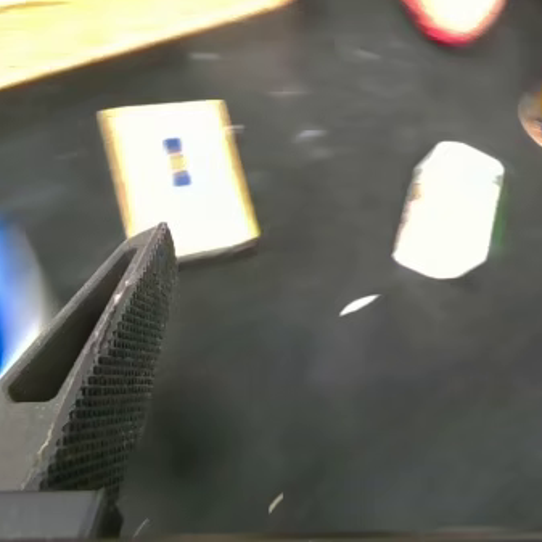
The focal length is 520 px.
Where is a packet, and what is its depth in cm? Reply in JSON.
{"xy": [452, 206], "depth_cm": 33.1}
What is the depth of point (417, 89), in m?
0.410
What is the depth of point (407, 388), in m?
0.319
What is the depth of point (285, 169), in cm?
34.7
